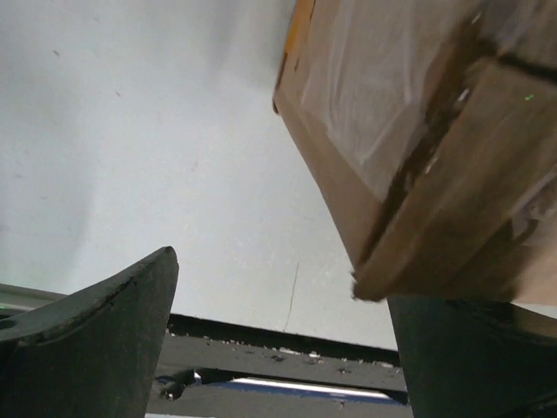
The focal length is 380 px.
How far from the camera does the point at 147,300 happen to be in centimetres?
11.6

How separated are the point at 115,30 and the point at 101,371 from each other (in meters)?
0.131

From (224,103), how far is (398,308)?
0.387 ft

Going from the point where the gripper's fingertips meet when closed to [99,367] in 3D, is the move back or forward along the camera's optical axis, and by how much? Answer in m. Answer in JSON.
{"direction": "back", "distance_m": 0.063}

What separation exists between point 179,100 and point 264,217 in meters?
0.082

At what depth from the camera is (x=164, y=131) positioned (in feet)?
0.598

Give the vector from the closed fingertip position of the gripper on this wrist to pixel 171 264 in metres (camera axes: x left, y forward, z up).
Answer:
(0.041, -0.007, -0.003)

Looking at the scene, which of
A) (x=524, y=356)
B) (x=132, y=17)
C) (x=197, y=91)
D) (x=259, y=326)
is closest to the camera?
(x=524, y=356)

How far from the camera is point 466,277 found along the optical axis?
3.25 inches

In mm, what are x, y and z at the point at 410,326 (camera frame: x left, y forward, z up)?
(-42, 116, -37)

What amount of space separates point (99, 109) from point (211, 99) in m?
0.051

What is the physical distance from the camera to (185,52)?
0.162 metres

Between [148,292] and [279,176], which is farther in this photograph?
[279,176]

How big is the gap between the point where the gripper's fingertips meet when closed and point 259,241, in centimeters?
8.5

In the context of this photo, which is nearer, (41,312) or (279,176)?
(41,312)

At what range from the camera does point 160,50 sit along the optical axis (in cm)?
16.0

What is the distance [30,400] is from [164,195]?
0.147m

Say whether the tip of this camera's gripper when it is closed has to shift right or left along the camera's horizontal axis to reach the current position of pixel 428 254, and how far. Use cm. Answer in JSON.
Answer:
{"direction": "right", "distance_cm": 3.0}

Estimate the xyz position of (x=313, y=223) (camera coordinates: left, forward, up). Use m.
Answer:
(-0.022, 0.230, -0.009)

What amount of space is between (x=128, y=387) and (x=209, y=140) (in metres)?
0.119

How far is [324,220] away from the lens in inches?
9.03

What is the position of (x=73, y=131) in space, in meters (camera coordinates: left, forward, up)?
(0.096, 0.177, 0.037)

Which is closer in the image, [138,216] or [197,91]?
[197,91]

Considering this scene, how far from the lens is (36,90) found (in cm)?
16.4

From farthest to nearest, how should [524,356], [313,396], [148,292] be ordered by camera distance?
[313,396], [148,292], [524,356]

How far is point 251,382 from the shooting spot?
1.087ft

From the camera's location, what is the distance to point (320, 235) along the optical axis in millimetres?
236
